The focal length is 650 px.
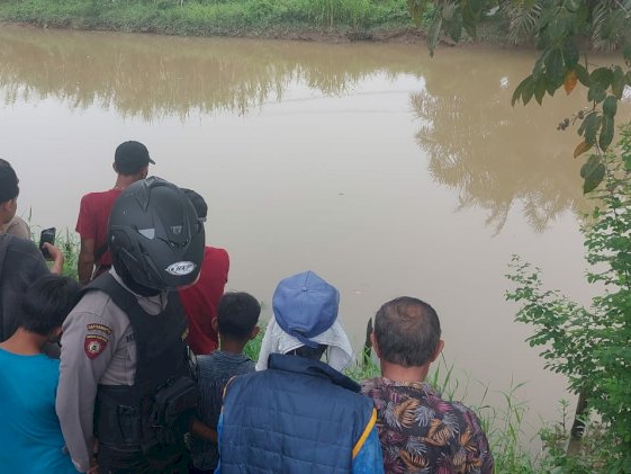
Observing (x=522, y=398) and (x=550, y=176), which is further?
(x=550, y=176)

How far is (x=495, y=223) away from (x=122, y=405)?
5.23 metres

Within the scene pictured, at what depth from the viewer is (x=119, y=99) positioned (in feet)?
37.5

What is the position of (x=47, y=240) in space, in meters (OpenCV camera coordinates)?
(-1.20, 0.02, 2.86)

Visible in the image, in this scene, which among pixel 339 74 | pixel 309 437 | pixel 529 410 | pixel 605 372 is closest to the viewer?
pixel 309 437

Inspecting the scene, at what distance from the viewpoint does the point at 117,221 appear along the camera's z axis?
1739 millimetres

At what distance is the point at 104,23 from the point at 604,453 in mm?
20800

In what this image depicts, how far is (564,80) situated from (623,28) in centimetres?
20

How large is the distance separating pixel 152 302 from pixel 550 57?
4.07ft

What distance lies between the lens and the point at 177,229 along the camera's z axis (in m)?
1.73

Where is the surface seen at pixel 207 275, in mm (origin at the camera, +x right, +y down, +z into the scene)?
(-435, 154, 2602)

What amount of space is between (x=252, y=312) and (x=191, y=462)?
20.9 inches

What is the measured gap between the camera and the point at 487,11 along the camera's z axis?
84.5 inches

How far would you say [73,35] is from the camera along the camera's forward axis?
19528 mm

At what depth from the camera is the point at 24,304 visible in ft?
5.87

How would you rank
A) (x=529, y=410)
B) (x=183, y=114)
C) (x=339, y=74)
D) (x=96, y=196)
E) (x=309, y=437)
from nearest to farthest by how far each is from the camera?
(x=309, y=437) < (x=96, y=196) < (x=529, y=410) < (x=183, y=114) < (x=339, y=74)

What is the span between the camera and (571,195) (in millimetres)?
7070

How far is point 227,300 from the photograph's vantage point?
2.28m

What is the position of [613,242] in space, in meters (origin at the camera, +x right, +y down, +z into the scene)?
(1.11, 0.02, 2.52)

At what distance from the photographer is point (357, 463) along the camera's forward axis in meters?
1.40

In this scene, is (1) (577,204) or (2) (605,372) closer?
(2) (605,372)

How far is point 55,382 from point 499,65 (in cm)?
1333

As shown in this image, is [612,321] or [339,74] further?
[339,74]
